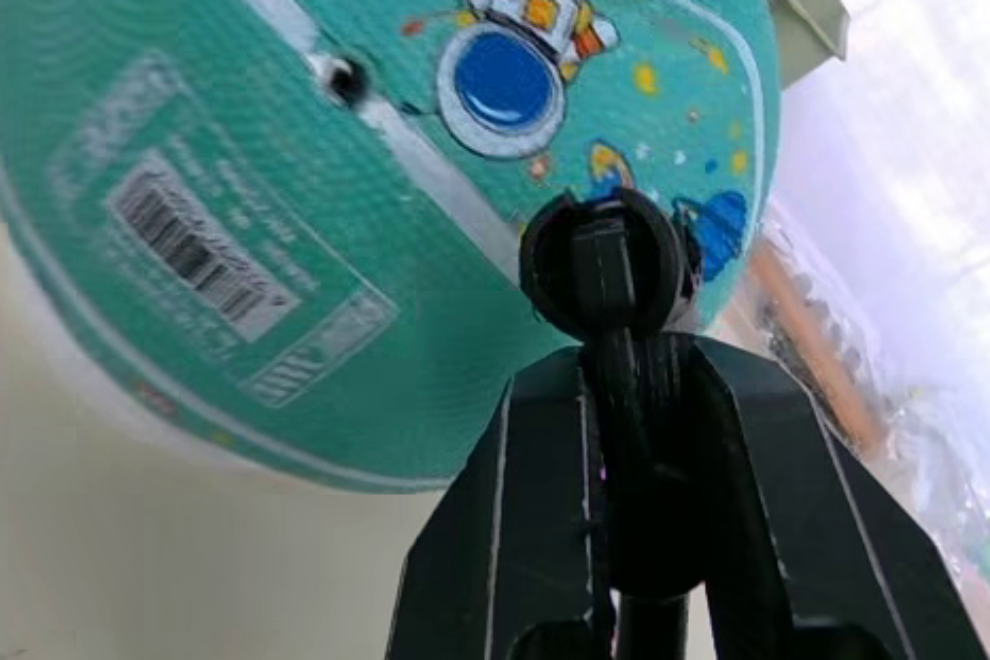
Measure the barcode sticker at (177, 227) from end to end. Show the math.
Physical size ≈ 3.1 cm
Edges: (127, 175), (271, 326)
Size in the image = √((271 - 127)² + (326 - 175)²) = 209 px
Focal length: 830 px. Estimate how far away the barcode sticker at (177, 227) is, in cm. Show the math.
Depth = focal length × physical size / size in the image = 830 × 3.1 / 209 = 12.3 cm
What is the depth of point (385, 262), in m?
0.13
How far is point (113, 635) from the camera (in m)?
0.17
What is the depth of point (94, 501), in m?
0.18
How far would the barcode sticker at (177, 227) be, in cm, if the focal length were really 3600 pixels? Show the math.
Depth = focal length × physical size / size in the image = 3600 × 3.1 / 209 = 53.4 cm
